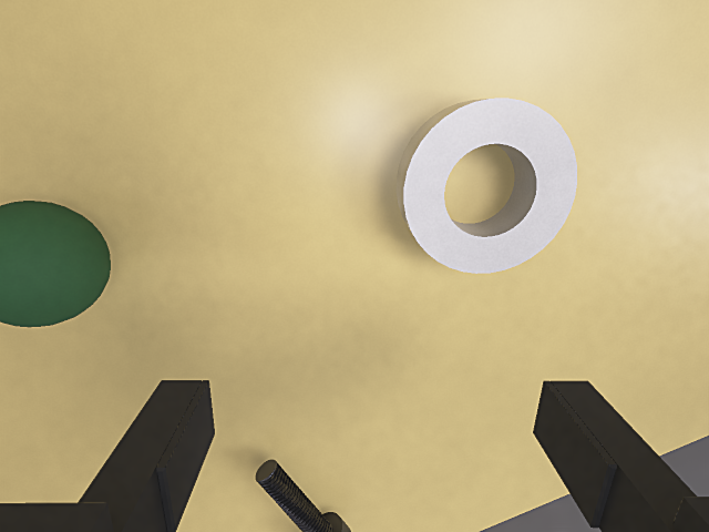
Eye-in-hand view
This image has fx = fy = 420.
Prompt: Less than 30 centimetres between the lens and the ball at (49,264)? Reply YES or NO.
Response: YES.

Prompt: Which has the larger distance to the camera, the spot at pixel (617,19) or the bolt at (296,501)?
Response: The bolt at (296,501).

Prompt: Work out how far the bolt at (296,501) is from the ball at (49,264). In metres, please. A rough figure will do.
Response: About 0.15 metres.

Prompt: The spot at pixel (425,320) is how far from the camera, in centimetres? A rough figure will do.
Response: About 18 centimetres.

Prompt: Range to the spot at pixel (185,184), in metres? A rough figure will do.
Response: About 0.16 metres.

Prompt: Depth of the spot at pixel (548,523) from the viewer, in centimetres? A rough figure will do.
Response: About 53 centimetres.

